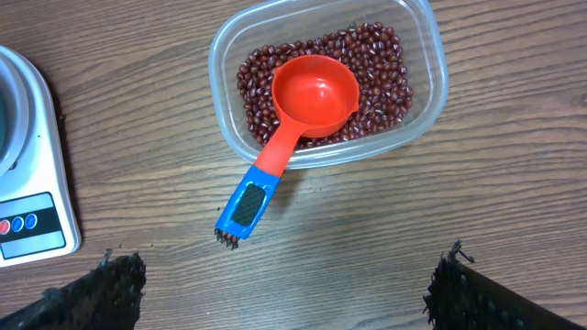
Lateral shift needed to align the end effector with the white scale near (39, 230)? -> left by 0.240 metres
Lateral shift needed to align the end effector with the scoop near (315, 86)? -> right by 0.019 metres
if the hand moves 0.34 metres straight ahead, does it still fall short of the scoop near (315, 86)
Reply YES or NO. -> NO
So how far away from us is the white scale in this picture? -> ~0.281 metres
In the hand cam, gripper up or down to aim squarely at the scoop near (315, 86)? -> up
